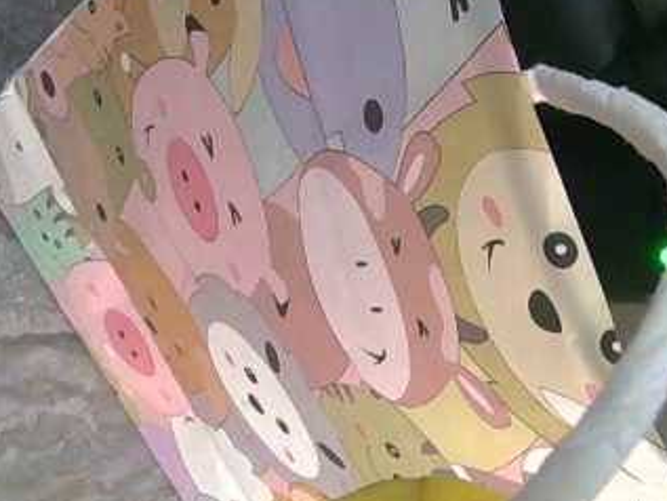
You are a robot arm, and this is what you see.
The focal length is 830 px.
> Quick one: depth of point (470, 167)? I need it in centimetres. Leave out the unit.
12.4
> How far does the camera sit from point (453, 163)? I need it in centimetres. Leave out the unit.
12.6
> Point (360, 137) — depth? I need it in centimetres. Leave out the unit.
14.2
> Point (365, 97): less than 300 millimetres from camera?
Yes
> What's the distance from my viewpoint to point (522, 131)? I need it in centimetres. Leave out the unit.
11.2
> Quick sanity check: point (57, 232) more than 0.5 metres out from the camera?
No
